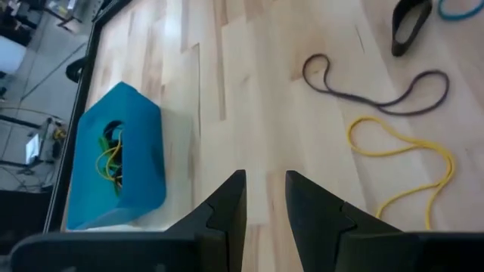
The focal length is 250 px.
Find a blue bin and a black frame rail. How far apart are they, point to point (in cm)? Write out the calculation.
Blue bin: at (88, 205), depth ≈ 34.4 cm
Black frame rail: at (57, 190), depth ≈ 47.9 cm
Offset in the image plane ≈ 14.7 cm
Depth offset = 47.9 − 34.4 = 13.5 cm
Total distance = √(offset in the image plane² + depth offset²) = √(14.7² + 13.5²) = 20.0 cm
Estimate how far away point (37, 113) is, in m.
3.40
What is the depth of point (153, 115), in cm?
37.1
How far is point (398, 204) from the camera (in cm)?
18.1
